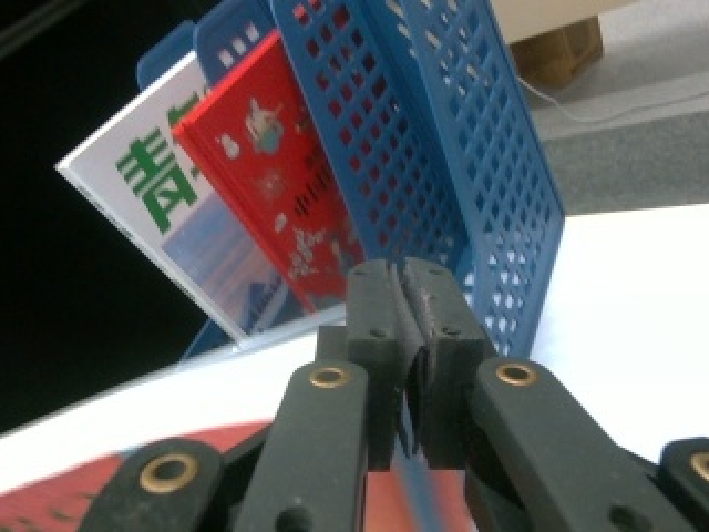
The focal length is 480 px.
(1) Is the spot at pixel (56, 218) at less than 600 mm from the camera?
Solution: no
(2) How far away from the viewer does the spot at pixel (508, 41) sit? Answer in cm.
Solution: 147.8
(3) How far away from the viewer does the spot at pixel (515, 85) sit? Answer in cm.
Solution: 33.5
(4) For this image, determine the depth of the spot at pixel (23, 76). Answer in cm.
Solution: 100.3
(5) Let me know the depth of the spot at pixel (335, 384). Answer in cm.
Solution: 7.0
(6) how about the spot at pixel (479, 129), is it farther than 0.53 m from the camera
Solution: no
